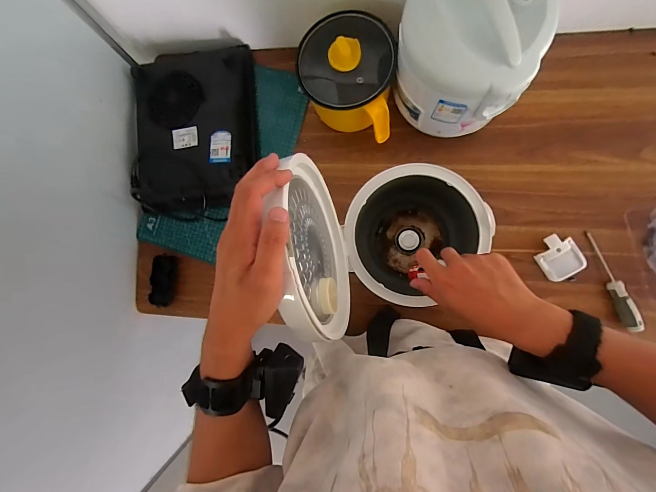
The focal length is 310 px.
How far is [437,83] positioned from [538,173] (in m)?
0.316

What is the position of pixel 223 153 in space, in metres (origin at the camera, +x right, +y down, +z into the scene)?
(-0.214, -0.189, 0.640)

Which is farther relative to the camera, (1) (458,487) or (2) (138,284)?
(2) (138,284)

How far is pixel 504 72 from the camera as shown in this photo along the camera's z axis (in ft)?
1.386

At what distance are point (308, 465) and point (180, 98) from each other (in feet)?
2.296

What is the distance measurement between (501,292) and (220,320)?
281 mm

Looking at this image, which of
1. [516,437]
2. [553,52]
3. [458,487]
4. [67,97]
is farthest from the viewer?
[553,52]

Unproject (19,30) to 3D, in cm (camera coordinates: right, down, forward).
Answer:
(-48.5, -33.9, 49.2)

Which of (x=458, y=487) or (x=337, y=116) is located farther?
(x=337, y=116)

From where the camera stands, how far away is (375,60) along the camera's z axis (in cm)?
57.1

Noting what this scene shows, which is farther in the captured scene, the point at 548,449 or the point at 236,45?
the point at 236,45

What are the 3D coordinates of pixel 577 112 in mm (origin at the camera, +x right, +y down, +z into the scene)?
(483, -259, 609)

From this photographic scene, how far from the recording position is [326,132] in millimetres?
663

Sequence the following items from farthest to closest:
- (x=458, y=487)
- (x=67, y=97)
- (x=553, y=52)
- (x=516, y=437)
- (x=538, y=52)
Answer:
(x=553, y=52) → (x=67, y=97) → (x=538, y=52) → (x=516, y=437) → (x=458, y=487)

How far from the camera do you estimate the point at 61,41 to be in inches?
22.14

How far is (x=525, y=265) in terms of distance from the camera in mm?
596

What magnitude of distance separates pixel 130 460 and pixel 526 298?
0.856 meters

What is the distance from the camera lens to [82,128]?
1.936ft

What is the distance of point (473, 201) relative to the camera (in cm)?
45.0

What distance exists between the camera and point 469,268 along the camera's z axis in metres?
0.346

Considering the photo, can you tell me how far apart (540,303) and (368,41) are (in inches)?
20.31

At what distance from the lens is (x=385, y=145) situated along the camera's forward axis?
646mm

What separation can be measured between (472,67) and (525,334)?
35.0 centimetres
